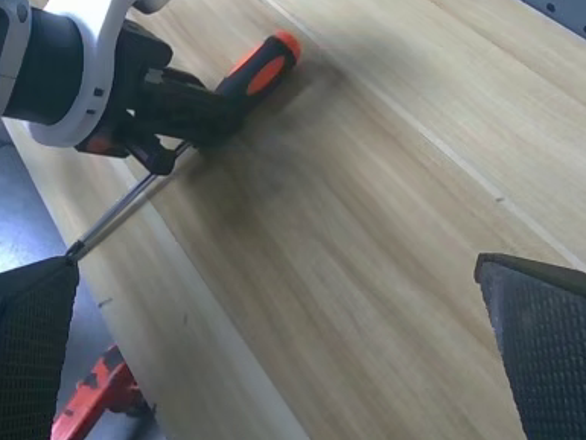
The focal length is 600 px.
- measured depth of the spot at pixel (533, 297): 9.2 centimetres
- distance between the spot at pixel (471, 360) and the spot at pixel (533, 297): 19.9 centimetres
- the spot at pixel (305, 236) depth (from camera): 32.2 centimetres
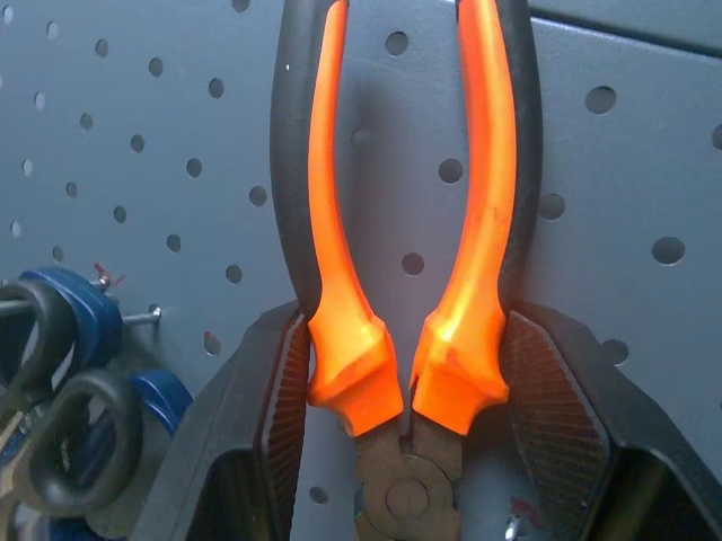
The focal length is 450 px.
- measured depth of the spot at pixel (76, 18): 14.0 centimetres
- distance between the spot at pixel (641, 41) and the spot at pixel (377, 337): 8.2 centimetres
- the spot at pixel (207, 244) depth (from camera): 13.1 centimetres
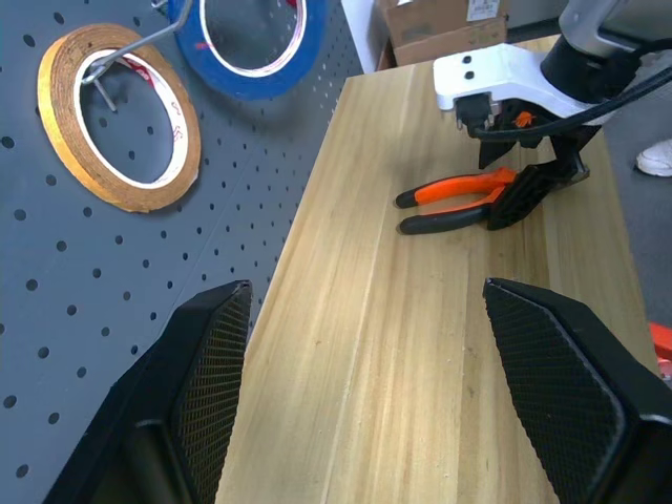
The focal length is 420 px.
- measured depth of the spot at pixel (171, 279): 30.0 centimetres
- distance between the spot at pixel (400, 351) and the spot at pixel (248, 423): 13.1 centimetres
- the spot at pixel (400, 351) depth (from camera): 31.7 centimetres
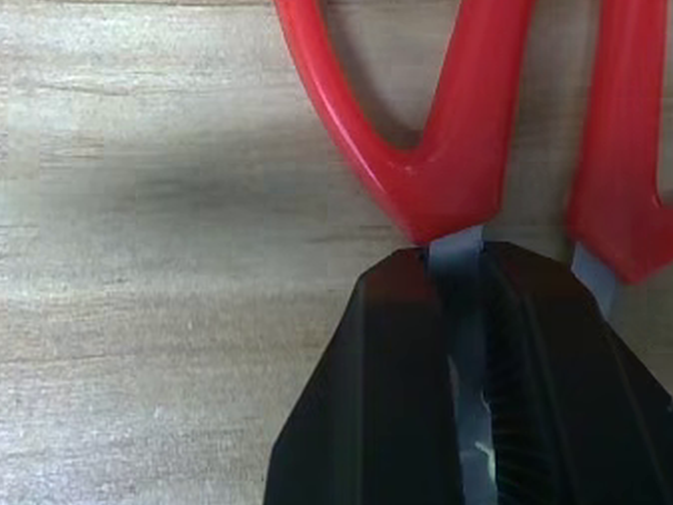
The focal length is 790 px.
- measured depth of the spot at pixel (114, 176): 10.3 centimetres
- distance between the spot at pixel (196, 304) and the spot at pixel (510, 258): 4.1 centimetres
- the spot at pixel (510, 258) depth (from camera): 8.6 centimetres
